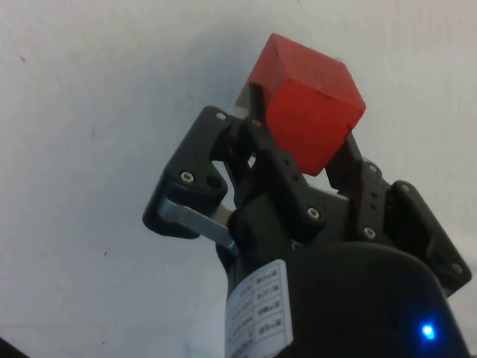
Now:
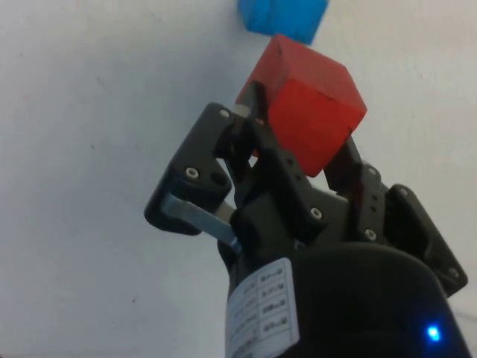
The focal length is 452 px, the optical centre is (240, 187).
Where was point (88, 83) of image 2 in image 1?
out of view
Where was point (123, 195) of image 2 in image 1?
[72, 125]
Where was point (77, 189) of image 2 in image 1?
[21, 118]
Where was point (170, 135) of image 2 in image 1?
[113, 46]
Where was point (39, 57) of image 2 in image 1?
out of view
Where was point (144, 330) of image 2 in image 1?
[125, 290]
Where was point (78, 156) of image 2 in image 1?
[14, 77]
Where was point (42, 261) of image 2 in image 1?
[0, 208]
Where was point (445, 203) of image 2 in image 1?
[448, 131]
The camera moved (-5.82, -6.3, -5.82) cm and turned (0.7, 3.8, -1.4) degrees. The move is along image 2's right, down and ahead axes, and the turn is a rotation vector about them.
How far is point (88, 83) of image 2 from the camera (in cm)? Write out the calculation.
In image 1: out of view, so can't triangulate
Estimated depth: about 37.4 cm
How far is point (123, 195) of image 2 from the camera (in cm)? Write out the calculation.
In image 1: (72, 125)
Lens distortion: small
Corrected for the turn = (72, 125) rotated by (-0.7, -3.8, 1.4) degrees = (39, 124)
Disparity in x = 39 - 123 = -84 px
Pixels from centre = 39 - 240 = -201 px
Depth = (focal length * move right - pixels from centre * move ahead) / disparity = (452 * (-5.82) - (-201) * (-5.82)) / (-84) = (-2630.64 - 1169.82) / (-84) = -3800.46 / (-84) = 45.2 cm
